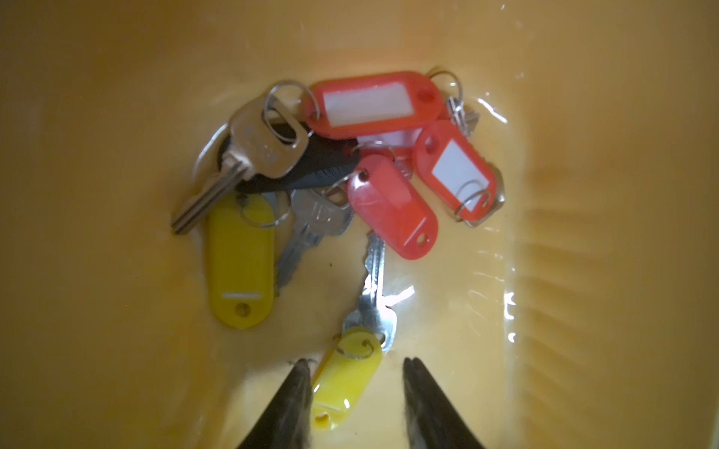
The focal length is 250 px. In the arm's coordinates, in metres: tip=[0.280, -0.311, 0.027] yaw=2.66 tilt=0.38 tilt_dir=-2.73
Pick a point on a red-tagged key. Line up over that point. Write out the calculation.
Red-tagged key: at (383, 197)
Spot straight below the gripper: (350, 348)
Offset right in the picture: about 0.011 m
Offset up in the picture: about 0.060 m
Picture right, in the arm's axes = (cos(yaw), sin(yaw)) = (cos(2.66), sin(2.66)) = (-0.886, 0.463)
Picture up, in the arm's axes = (-sin(yaw), cos(yaw)) = (-0.463, -0.886)
Move = offset right * picture right + offset up * picture up = 0.011 * (-0.886, 0.463) + 0.060 * (-0.463, -0.886) = (-0.038, -0.048) m
Goal = tip + move = (0.280, -0.311) + (-0.038, -0.048) = (0.242, -0.359) m
Distance to move = sqrt((-0.038)^2 + (-0.048)^2) = 0.061 m
Lined up to begin with (within 0.02 m)? 0.061 >= 0.02, so no
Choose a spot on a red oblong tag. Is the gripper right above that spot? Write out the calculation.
Red oblong tag: at (388, 101)
Spot straight below the gripper: (350, 348)
Offset right in the picture: about 0.014 m
Offset up in the picture: about 0.091 m
Picture right, in the arm's axes = (cos(yaw), sin(yaw)) = (cos(2.66), sin(2.66)) = (-0.886, 0.463)
Picture up, in the arm's axes = (-sin(yaw), cos(yaw)) = (-0.463, -0.886)
Move = offset right * picture right + offset up * picture up = 0.014 * (-0.886, 0.463) + 0.091 * (-0.463, -0.886) = (-0.055, -0.074) m
Goal = tip + move = (0.280, -0.311) + (-0.055, -0.074) = (0.225, -0.385) m
Distance to move = sqrt((-0.055)^2 + (-0.074)^2) = 0.092 m
Lined up (within 0.02 m)? 0.092 >= 0.02, so no
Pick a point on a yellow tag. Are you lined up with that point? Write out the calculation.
Yellow tag: at (345, 373)
Spot straight below the gripper: (350, 348)
Offset right in the picture: about -0.002 m
Offset up in the picture: about -0.011 m
Picture right, in the arm's axes = (cos(yaw), sin(yaw)) = (cos(2.66), sin(2.66)) = (-0.886, 0.463)
Picture up, in the arm's axes = (-sin(yaw), cos(yaw)) = (-0.463, -0.886)
Move = offset right * picture right + offset up * picture up = -0.002 * (-0.886, 0.463) + (-0.011) * (-0.463, -0.886) = (0.007, 0.009) m
Goal = tip + move = (0.280, -0.311) + (0.007, 0.009) = (0.287, -0.302) m
Distance to move = sqrt(0.007^2 + 0.009^2) = 0.011 m
Lined up (within 0.02 m)? 0.011 < 0.02, so yes
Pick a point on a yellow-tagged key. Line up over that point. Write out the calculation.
Yellow-tagged key: at (240, 245)
Spot straight below the gripper: (350, 348)
Offset right in the picture: about -0.040 m
Offset up in the picture: about 0.044 m
Picture right, in the arm's axes = (cos(yaw), sin(yaw)) = (cos(2.66), sin(2.66)) = (-0.886, 0.463)
Picture up, in the arm's axes = (-sin(yaw), cos(yaw)) = (-0.463, -0.886)
Move = offset right * picture right + offset up * picture up = -0.040 * (-0.886, 0.463) + 0.044 * (-0.463, -0.886) = (0.015, -0.058) m
Goal = tip + move = (0.280, -0.311) + (0.015, -0.058) = (0.295, -0.369) m
Distance to move = sqrt(0.015^2 + (-0.058)^2) = 0.060 m
Lined up to begin with (within 0.02 m)? 0.060 >= 0.02, so no
